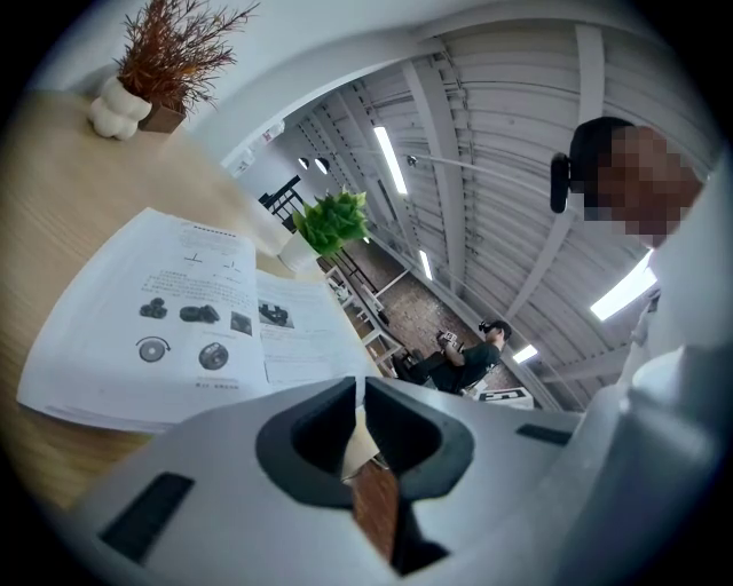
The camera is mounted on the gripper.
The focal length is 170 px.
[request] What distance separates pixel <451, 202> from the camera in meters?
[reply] It's 2.29 metres away.
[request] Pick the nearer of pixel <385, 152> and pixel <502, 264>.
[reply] Pixel <385, 152> is nearer the lens.
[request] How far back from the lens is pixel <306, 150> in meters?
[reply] It's roughly 3.91 metres from the lens.
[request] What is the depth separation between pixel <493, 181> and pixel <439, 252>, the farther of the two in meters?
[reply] Depth difference is 2.40 metres.
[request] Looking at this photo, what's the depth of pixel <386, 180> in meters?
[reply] That's 3.35 metres.
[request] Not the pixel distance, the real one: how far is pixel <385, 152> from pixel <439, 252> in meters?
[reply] roughly 2.72 metres
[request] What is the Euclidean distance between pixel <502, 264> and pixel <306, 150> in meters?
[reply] roughly 5.55 metres
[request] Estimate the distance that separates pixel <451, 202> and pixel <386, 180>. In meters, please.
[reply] ~1.73 metres
